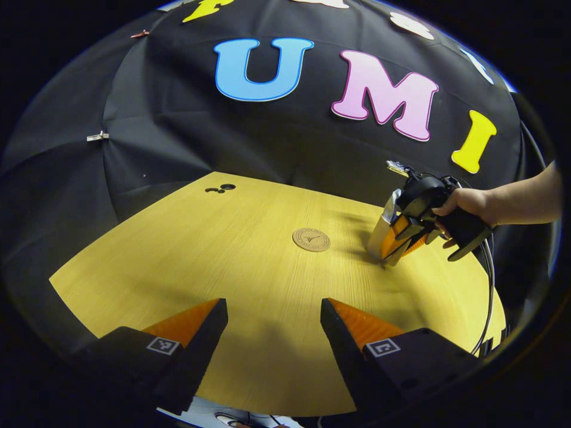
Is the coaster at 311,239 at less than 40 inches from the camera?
yes
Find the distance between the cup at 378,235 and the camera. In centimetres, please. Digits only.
38.0
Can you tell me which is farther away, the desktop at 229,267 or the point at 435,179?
desktop at 229,267
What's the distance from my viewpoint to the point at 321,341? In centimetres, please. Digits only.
19.9
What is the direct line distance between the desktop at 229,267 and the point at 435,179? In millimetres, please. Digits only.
382
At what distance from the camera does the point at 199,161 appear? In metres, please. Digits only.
0.663
